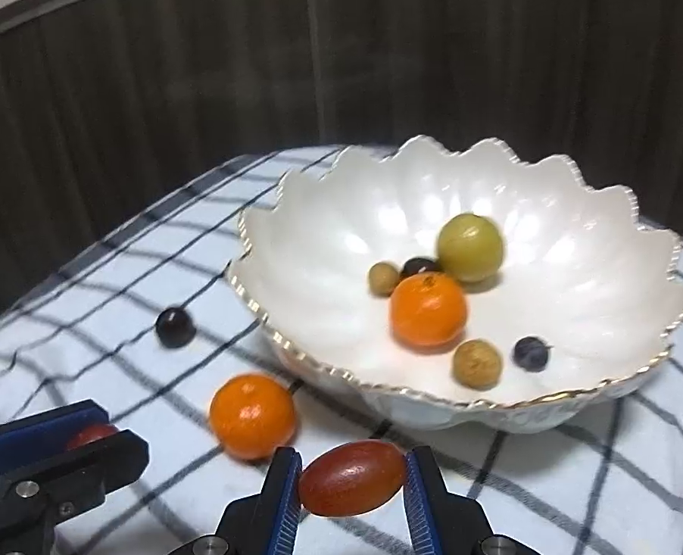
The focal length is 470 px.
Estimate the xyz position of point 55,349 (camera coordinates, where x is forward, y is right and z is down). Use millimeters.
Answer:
(296, -212, 47)

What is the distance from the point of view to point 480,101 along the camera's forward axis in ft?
2.250

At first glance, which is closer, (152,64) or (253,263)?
(253,263)

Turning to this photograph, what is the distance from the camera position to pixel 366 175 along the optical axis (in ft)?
1.234

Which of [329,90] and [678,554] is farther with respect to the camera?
[329,90]

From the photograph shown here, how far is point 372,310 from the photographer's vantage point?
30.5 centimetres

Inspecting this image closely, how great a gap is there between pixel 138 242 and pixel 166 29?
1.143 ft

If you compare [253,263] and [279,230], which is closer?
[253,263]

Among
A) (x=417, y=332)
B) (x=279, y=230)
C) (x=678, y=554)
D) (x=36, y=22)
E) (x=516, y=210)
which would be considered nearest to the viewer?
(x=678, y=554)

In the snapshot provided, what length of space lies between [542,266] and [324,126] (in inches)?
17.66

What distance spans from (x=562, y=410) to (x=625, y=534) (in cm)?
7.8

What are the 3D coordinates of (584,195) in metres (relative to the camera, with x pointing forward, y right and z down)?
(0.322, 0.186, -0.068)

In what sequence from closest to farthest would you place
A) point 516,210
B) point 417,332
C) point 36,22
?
point 417,332, point 516,210, point 36,22

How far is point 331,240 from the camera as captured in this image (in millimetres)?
353

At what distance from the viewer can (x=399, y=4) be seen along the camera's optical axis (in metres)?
0.583

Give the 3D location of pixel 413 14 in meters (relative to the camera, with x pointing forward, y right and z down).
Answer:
(0.594, 0.099, -0.384)

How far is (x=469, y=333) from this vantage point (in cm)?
28.0

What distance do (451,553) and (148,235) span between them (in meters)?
0.412

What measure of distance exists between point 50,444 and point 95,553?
93 mm

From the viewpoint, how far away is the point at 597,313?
0.905 feet

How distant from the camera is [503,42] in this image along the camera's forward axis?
2.066ft

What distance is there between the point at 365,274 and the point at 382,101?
1.393ft

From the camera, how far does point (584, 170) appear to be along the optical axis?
71.8cm
